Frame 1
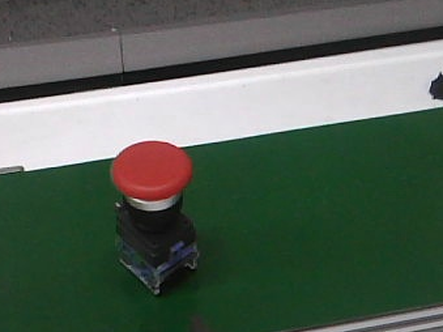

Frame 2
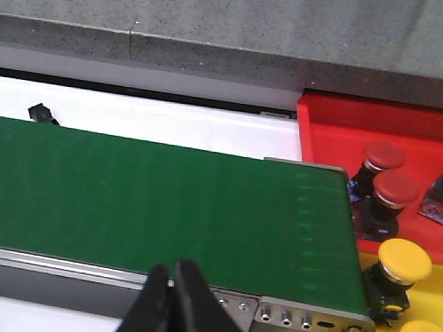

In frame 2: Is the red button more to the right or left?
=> Right
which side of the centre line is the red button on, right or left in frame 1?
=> Left
